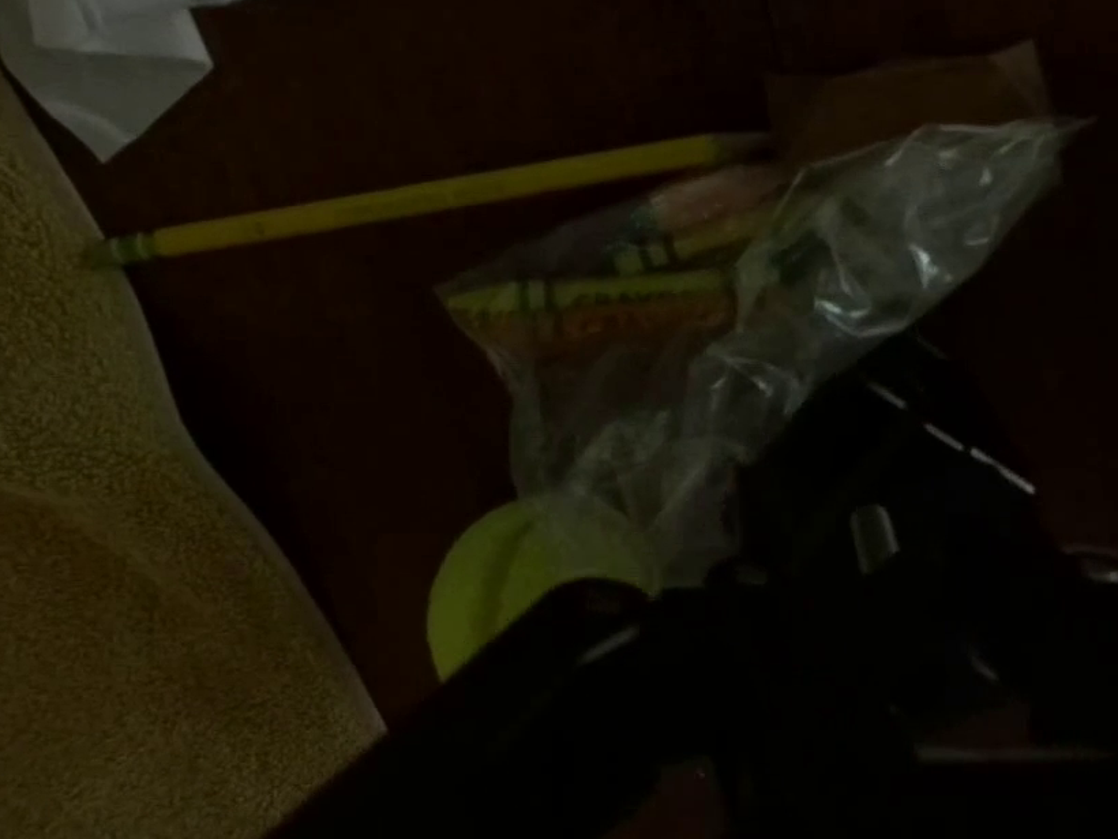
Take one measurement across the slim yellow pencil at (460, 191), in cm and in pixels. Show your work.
Real size ≈ 17.4 cm
Endpoints: (91, 254), (767, 140)
Size in pixels = √((767 - 91)² + (254 - 140)²) = 686 px
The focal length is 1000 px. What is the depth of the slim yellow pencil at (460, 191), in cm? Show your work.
Distance = focal length × real size / size in pixels = 1000 × 17.4 / 686 = 25.4 cm
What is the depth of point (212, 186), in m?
0.253
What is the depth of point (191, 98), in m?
0.244
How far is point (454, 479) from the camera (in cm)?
28.9
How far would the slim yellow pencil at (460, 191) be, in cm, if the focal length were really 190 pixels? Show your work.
Distance = focal length × real size / size in pixels = 190 × 17.4 / 686 = 4.8 cm
